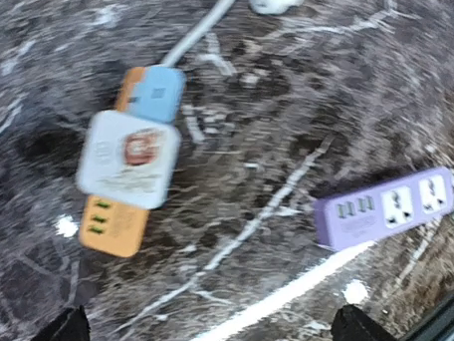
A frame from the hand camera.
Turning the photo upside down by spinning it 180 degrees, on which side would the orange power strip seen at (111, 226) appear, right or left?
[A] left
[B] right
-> B
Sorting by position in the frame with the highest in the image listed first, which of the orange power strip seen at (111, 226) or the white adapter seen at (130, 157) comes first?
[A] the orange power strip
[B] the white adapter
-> B
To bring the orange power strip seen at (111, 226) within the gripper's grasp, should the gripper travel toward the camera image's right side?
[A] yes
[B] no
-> B
